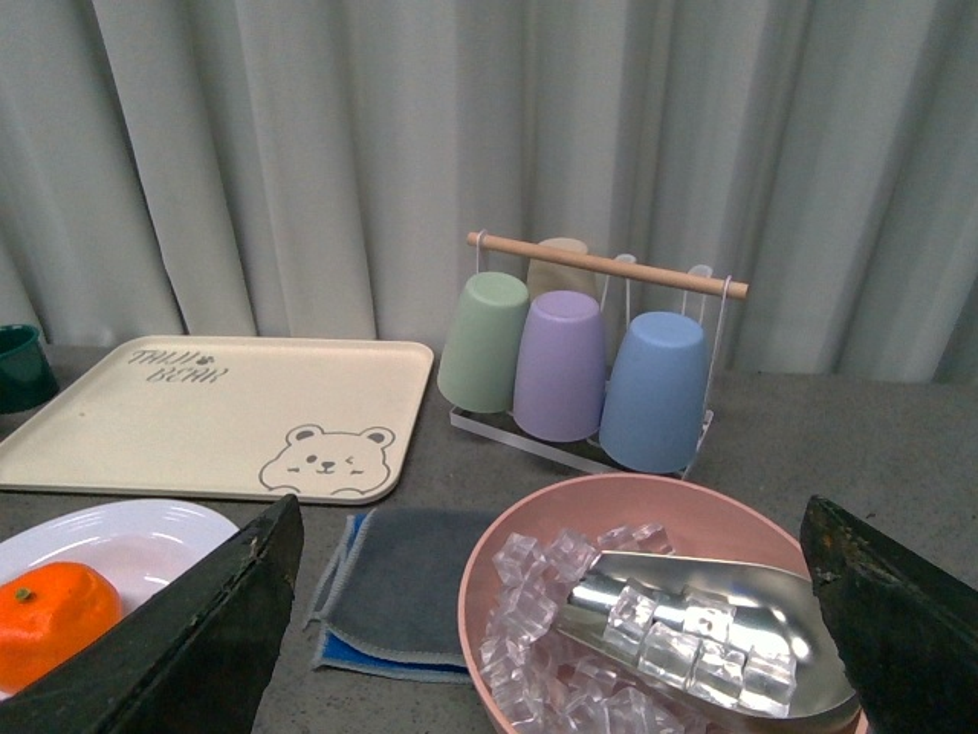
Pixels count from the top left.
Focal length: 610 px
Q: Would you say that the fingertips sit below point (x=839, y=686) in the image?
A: no
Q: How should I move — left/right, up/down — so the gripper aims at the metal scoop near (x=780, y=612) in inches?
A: 5.5 inches to the right and 7.4 inches down
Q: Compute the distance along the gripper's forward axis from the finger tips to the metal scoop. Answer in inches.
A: 5.1 inches
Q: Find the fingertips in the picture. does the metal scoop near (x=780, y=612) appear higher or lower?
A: lower
